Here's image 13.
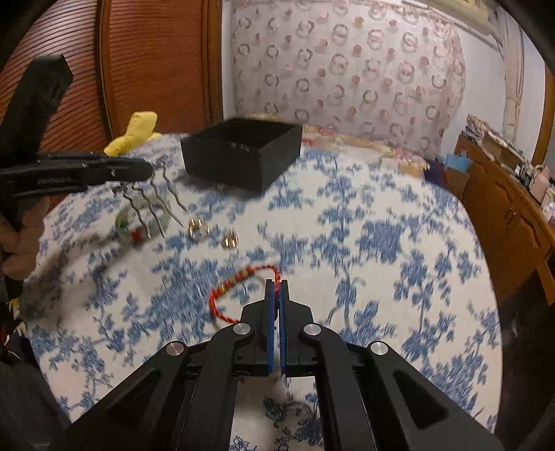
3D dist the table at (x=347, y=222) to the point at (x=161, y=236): 19.4cm
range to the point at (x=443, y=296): 14.8cm
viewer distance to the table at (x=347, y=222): 21.7cm
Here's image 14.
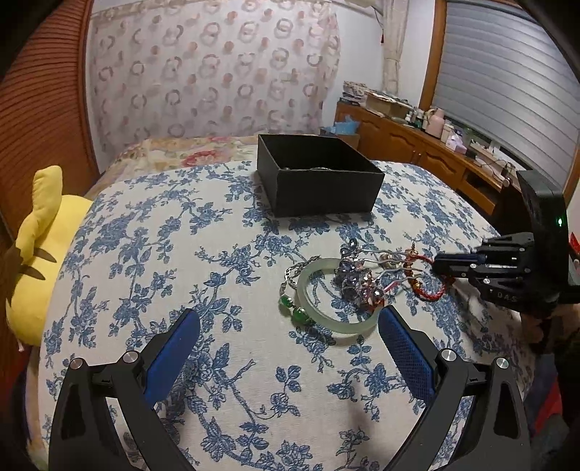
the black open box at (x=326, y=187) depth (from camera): 22.5cm
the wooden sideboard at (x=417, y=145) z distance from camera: 126.6cm
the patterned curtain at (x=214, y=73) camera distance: 139.1cm
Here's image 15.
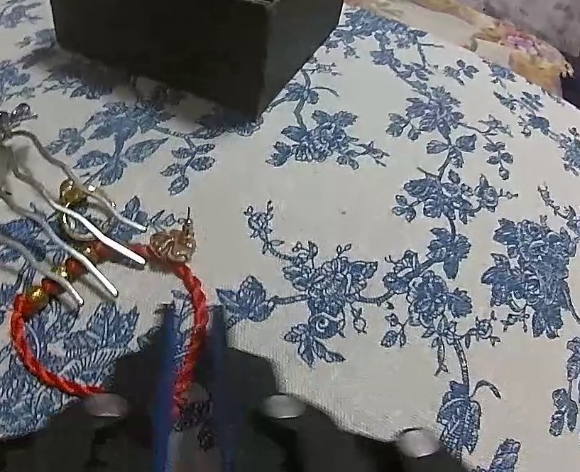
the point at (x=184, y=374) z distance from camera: 12.0cm
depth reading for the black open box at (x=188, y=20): 16.3cm
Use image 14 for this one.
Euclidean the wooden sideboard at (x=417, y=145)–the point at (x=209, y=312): 165.3cm
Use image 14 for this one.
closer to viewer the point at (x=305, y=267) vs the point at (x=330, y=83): the point at (x=305, y=267)
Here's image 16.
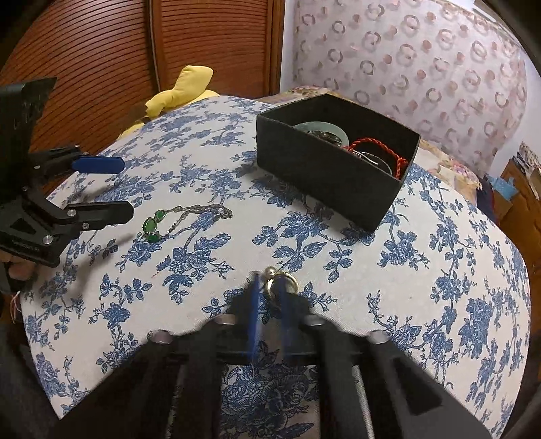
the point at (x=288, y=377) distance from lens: 9.4cm
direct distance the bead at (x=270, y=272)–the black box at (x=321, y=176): 8.2cm
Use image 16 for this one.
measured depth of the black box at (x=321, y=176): 15.4cm
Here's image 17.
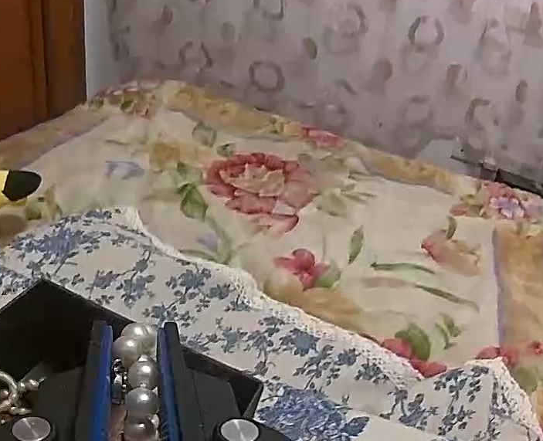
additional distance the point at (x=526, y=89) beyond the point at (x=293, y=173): 57.2cm
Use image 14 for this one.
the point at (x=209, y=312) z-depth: 15.1cm
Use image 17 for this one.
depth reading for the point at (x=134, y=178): 96.6cm
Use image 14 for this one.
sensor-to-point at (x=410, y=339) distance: 7.7cm
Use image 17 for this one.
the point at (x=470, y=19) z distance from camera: 164.2cm
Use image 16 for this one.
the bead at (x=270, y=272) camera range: 13.4cm
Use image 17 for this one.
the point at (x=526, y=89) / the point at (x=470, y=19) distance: 35.3cm
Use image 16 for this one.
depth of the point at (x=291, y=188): 18.4cm
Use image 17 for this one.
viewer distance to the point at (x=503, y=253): 96.1cm
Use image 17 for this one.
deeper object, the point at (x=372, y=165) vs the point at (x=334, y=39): the point at (x=334, y=39)
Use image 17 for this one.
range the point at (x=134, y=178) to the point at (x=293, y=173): 37.3cm
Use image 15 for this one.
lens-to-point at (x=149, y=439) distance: 7.1cm
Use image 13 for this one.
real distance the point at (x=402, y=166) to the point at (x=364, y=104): 102.4cm
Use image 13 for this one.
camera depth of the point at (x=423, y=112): 136.0cm
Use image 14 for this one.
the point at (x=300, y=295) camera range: 16.0cm
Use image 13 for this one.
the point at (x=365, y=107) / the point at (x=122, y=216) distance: 207.1cm
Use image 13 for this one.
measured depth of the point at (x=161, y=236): 19.7cm
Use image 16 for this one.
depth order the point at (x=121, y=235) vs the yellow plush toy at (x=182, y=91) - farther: the yellow plush toy at (x=182, y=91)
